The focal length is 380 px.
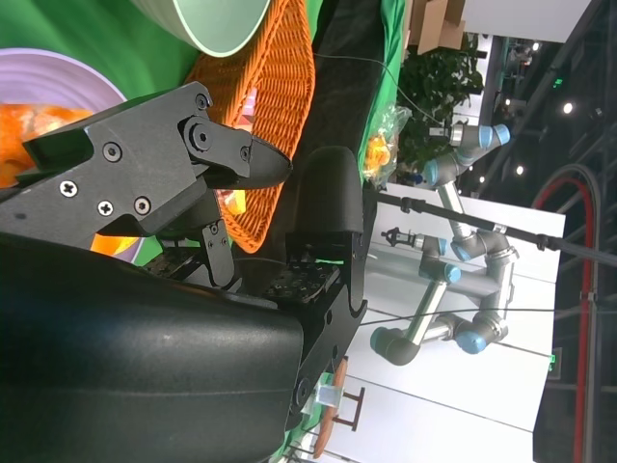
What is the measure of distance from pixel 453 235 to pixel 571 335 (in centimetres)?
320.2

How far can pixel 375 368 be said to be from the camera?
1856 millimetres

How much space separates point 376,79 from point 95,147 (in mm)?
1162

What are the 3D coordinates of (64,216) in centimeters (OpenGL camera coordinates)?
(-5.7, 0.3, -8.5)

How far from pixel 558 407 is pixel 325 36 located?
4418 mm

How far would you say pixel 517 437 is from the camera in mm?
1725

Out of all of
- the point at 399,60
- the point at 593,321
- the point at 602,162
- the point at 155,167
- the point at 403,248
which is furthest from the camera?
the point at 602,162

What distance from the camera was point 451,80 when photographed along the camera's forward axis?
427.9 cm

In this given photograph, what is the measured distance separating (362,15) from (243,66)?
1030mm

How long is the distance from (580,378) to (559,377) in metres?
0.44

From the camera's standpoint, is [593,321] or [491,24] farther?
[593,321]

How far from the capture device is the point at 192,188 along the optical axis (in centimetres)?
12.0

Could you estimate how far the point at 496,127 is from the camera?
1.34 m

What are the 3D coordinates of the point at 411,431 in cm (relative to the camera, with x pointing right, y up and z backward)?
(46.0, -94.7, -175.1)

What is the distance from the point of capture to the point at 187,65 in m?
0.39

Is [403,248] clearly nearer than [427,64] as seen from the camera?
Yes

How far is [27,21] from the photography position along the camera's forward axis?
0.746 feet

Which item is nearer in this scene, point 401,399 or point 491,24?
point 401,399

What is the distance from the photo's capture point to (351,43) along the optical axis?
1.18 metres

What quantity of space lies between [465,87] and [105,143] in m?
4.91

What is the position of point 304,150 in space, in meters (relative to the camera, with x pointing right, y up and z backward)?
(-0.027, 0.227, -1.073)

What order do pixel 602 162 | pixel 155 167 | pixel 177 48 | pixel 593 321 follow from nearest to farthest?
pixel 155 167
pixel 177 48
pixel 593 321
pixel 602 162

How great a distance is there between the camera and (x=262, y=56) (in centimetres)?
35.9
